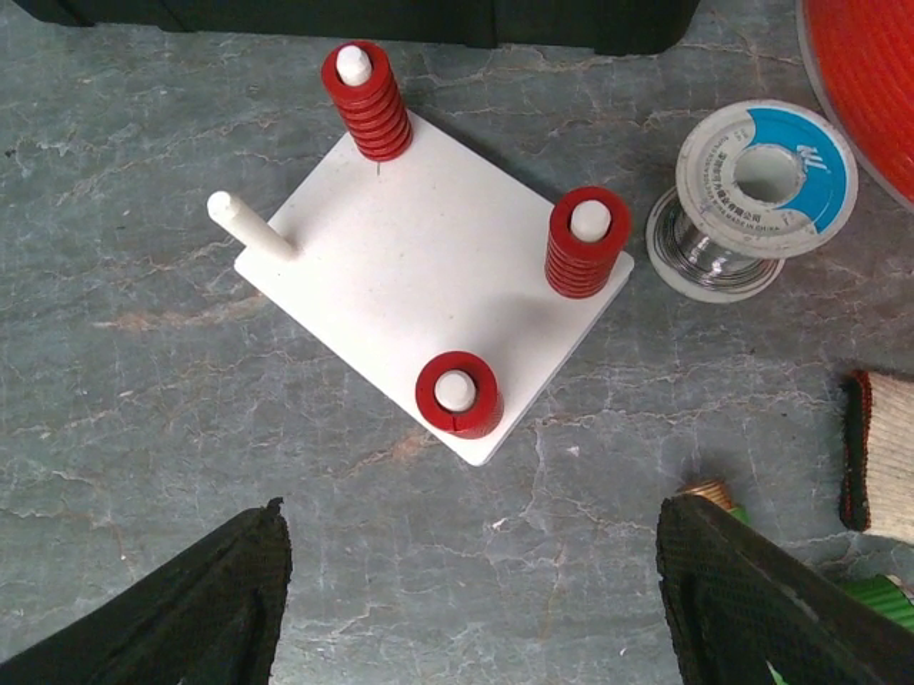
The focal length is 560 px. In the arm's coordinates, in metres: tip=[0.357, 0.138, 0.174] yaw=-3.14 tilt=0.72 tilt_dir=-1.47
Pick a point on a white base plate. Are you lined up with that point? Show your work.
White base plate: pixel (420, 263)
Going straight down, the gripper lands at: (492, 499)
Error right in the image: about -0.033 m
Error up in the image: about 0.109 m
Image right, in the arm's axes = (cos(yaw), sin(yaw)) = (cos(-3.14), sin(-3.14)) = (-1.000, -0.002)
Image up, in the arm's axes = (-sin(yaw), cos(yaw)) = (0.002, -1.000)
Move = error right * image right + error up * image up = -0.033 * (-1.000, -0.002) + 0.109 * (0.002, -1.000) = (0.033, -0.109) m
Target = tip + move = (0.357, 0.138) + (0.033, -0.109) = (0.390, 0.029) m
Distance to move = sqrt(0.033^2 + (-0.109)^2) = 0.114 m
Lined up (within 0.02 m)? 0.114 >= 0.02, so no
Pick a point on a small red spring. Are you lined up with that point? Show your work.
Small red spring: pixel (471, 424)
Going straight down, the gripper lands at: (492, 499)
Error right in the image: about -0.005 m
Error up in the image: about 0.028 m
Image right, in the arm's axes = (cos(yaw), sin(yaw)) = (cos(-3.14), sin(-3.14)) = (-1.000, -0.002)
Image up, in the arm's axes = (-sin(yaw), cos(yaw)) = (0.002, -1.000)
Move = error right * image right + error up * image up = -0.005 * (-1.000, -0.002) + 0.028 * (0.002, -1.000) = (0.005, -0.028) m
Target = tip + move = (0.357, 0.138) + (0.005, -0.028) = (0.362, 0.110) m
Distance to move = sqrt(0.005^2 + (-0.028)^2) = 0.028 m
Lined up (within 0.02 m)? 0.028 >= 0.02, so no
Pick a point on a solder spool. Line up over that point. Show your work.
Solder spool: pixel (763, 193)
Going straight down, the gripper lands at: (492, 499)
Error right in the image: about 0.106 m
Error up in the image: about 0.114 m
Image right, in the arm's axes = (cos(yaw), sin(yaw)) = (cos(-3.14), sin(-3.14)) = (-1.000, -0.002)
Image up, in the arm's axes = (-sin(yaw), cos(yaw)) = (0.002, -1.000)
Move = error right * image right + error up * image up = 0.106 * (-1.000, -0.002) + 0.114 * (0.002, -1.000) = (-0.106, -0.114) m
Target = tip + move = (0.357, 0.138) + (-0.106, -0.114) = (0.251, 0.024) m
Distance to move = sqrt((-0.106)^2 + (-0.114)^2) = 0.156 m
Lined up before moving (within 0.02 m)? 0.156 >= 0.02, so no
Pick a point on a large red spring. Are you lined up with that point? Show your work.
Large red spring: pixel (373, 110)
Going straight down, the gripper lands at: (492, 499)
Error right in the image: about -0.047 m
Error up in the image: about 0.163 m
Image right, in the arm's axes = (cos(yaw), sin(yaw)) = (cos(-3.14), sin(-3.14)) = (-1.000, -0.002)
Image up, in the arm's axes = (-sin(yaw), cos(yaw)) = (0.002, -1.000)
Move = error right * image right + error up * image up = -0.047 * (-1.000, -0.002) + 0.163 * (0.002, -1.000) = (0.047, -0.163) m
Target = tip + move = (0.357, 0.138) + (0.047, -0.163) = (0.404, -0.025) m
Distance to move = sqrt(0.047^2 + (-0.163)^2) = 0.170 m
Lined up (within 0.02 m)? 0.170 >= 0.02, so no
